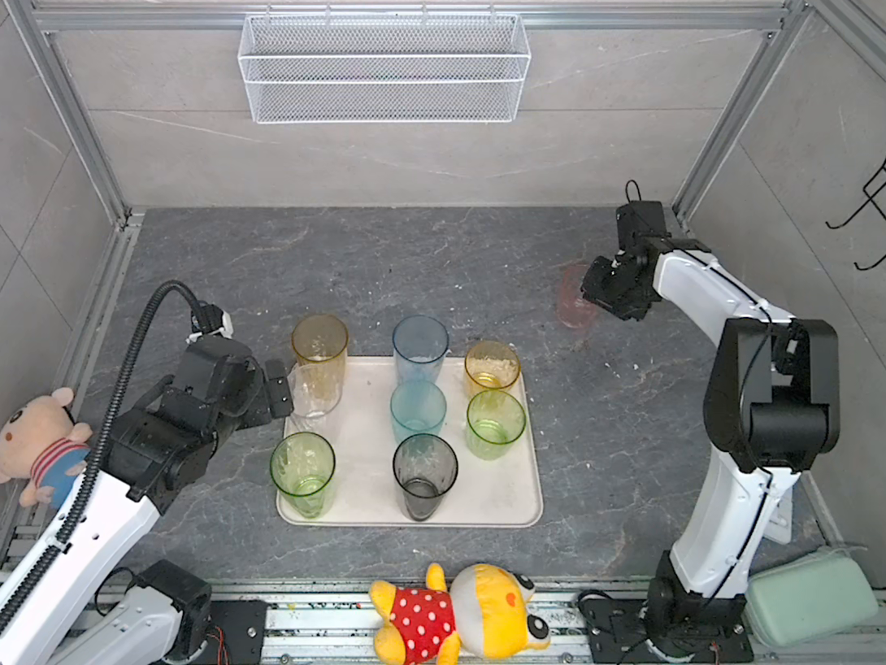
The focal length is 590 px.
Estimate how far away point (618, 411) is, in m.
0.951
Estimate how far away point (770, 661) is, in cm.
73.3
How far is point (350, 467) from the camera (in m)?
0.888
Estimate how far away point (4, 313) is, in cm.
86.5
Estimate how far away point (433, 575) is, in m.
0.774
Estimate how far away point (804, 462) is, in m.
0.545
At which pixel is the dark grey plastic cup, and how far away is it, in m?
(426, 467), 0.719 m
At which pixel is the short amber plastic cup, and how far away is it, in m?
(490, 367), 0.971 m
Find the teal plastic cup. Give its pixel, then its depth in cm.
(416, 406), 91.7 cm
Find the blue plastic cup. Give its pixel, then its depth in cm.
(421, 341), 90.5 cm
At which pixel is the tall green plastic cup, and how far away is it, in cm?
(302, 474), 85.1 cm
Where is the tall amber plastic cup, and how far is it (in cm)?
(319, 361), 85.2 cm
